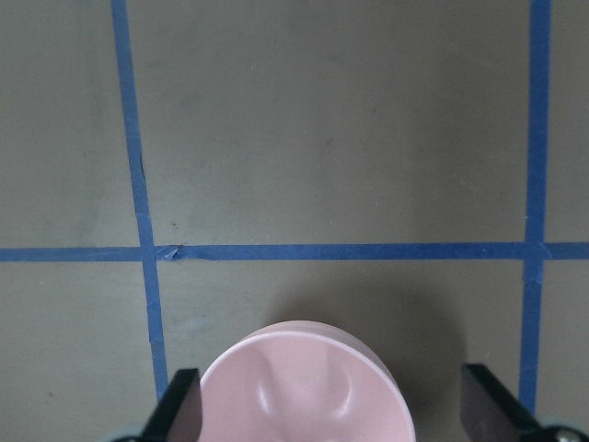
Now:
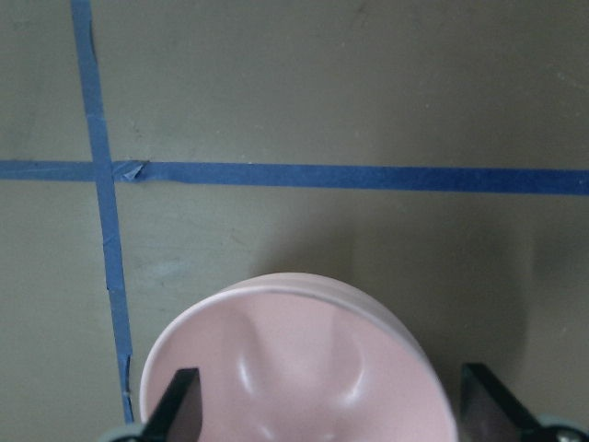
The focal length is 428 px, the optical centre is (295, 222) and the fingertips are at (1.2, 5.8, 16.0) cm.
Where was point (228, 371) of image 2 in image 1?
[250, 398]
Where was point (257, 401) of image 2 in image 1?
[272, 419]
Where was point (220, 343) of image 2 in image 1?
[243, 376]
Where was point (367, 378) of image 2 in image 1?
[354, 398]
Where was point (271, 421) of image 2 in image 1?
[283, 434]
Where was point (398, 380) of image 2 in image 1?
[374, 396]
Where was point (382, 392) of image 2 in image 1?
[364, 407]
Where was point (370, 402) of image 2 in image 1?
[357, 416]
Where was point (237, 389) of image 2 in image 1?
[258, 411]
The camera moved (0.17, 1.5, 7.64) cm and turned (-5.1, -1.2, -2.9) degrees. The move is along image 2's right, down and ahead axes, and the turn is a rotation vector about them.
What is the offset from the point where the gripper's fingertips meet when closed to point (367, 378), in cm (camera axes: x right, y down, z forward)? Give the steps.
Match in image 1: (354, 398)
Lens distortion: small
Corrected for the turn = (354, 398) rotated by (5.1, 1.2, 2.9) degrees = (353, 358)
Disparity in y = 358 − 378 = -20 px
Pixels from centre = 358 − 222 = 136 px
Depth = (focal length × move down − pixels from centre × move ahead) / disparity = (428 × 1.5 − 136 × 7.64) / (-20) = (642 − 1039.04) / (-20) = -397.04 / (-20) = 19.9 cm
Right of the camera = (x − centre x) × depth / focal length = (367 − 295) × 19.9 / 428 = 3.3 cm
Down from the camera = (y − centre y) × depth / focal length = (378 − 222) × 19.9 / 428 = 7.3 cm
Offset = (right, down, depth) − fingertips = (3.3, 7.3, 19.9) − (1.2, 5.8, 16.0) = (2.1, 1.5, 3.9) cm
Is that point where the fingertips would close? no
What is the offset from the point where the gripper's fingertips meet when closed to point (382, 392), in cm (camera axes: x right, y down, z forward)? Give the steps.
Match in image 1: (364, 407)
Lens distortion: small
Corrected for the turn = (364, 407) rotated by (5.1, 1.2, 2.9) degrees = (363, 367)
Disparity in y = 367 − 392 = -25 px
Pixels from centre = 367 − 222 = 145 px
Depth = (focal length × move down − pixels from centre × move ahead) / disparity = (428 × 1.5 − 145 × 7.64) / (-25) = (642 − 1107.8) / (-25) = -465.8 / (-25) = 18.6 cm
Right of the camera = (x − centre x) × depth / focal length = (382 − 295) × 18.6 / 428 = 3.8 cm
Down from the camera = (y − centre y) × depth / focal length = (392 − 222) × 18.6 / 428 = 7.4 cm
Offset = (right, down, depth) − fingertips = (3.8, 7.4, 18.6) − (1.2, 5.8, 16.0) = (2.6, 1.6, 2.6) cm
Is that point where the fingertips would close? no
